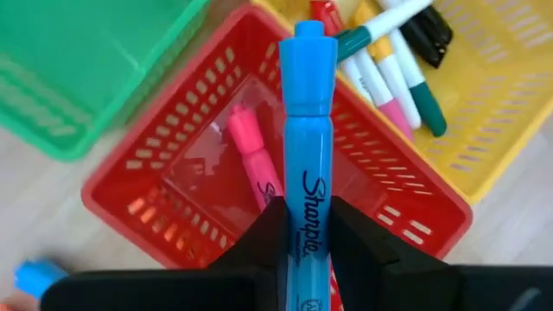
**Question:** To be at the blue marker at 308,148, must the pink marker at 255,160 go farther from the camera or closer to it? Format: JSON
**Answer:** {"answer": "closer"}

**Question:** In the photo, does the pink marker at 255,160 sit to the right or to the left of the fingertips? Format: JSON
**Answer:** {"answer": "left"}

